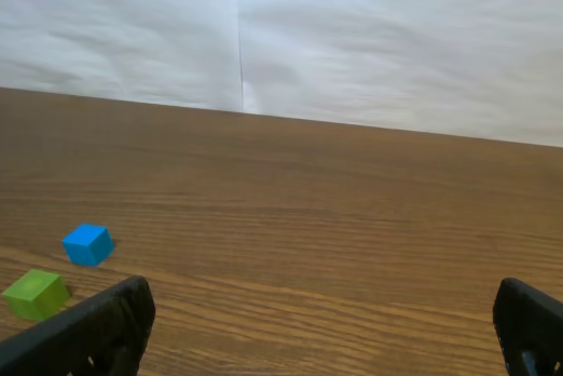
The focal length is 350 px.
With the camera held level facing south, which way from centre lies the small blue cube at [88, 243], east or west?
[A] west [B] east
B
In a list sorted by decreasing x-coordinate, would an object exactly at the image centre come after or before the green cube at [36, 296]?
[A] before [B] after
A
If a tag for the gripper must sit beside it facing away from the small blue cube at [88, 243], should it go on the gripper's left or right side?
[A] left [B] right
B
